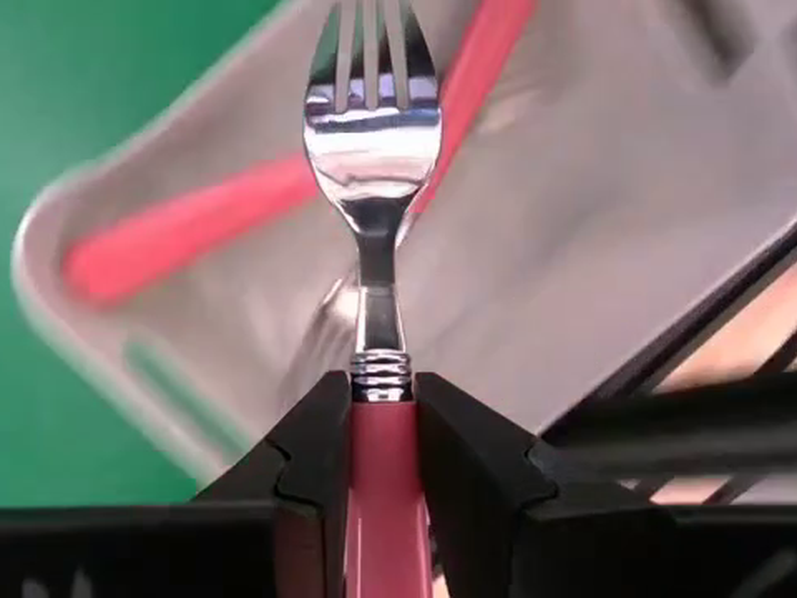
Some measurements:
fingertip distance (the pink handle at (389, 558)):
33 millimeters
